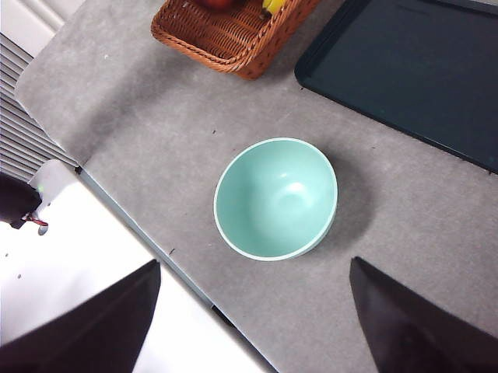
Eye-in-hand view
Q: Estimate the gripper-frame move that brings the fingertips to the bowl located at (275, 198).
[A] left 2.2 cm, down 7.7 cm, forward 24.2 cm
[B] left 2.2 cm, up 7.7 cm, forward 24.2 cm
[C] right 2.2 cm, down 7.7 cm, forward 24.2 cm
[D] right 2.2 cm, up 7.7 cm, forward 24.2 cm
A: C
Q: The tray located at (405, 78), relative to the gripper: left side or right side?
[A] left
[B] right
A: B
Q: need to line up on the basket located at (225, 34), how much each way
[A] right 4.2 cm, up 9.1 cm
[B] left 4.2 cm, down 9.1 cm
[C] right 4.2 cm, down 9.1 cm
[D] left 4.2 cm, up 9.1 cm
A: D
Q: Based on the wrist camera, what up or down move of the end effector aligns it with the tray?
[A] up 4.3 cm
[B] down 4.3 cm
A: A
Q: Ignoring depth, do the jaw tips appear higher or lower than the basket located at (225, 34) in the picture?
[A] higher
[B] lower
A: B
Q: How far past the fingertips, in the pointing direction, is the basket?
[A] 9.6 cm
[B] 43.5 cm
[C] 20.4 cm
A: B
